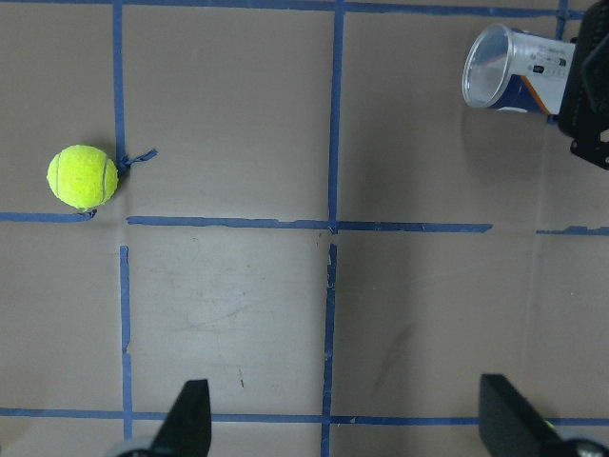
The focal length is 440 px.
Operator: In this picture, how far from the camera is the surface at (141, 115), in millimetres?
Robot: 486
Operator: Please compute the straight-line distance between the surface at (93, 18) and the surface at (268, 365). Report lengths in millimetres.
Robot: 434
Operator: How far is the surface at (268, 365) from me, looking through this camera, in millimetres?
Robot: 527
Operator: Seen from the camera, which is farther off, the surface at (455, 231) or the surface at (81, 176)?
Robot: surface at (455, 231)
